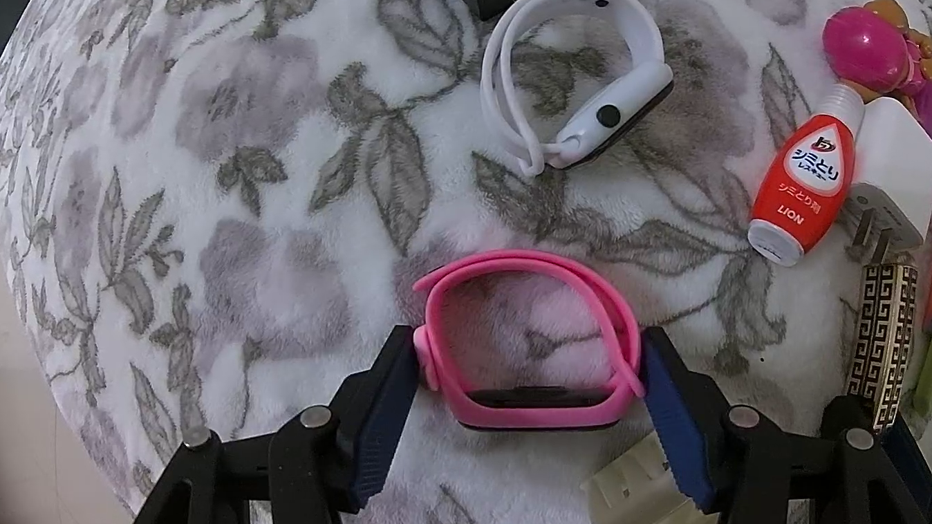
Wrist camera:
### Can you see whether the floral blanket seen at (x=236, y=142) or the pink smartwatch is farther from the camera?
the floral blanket

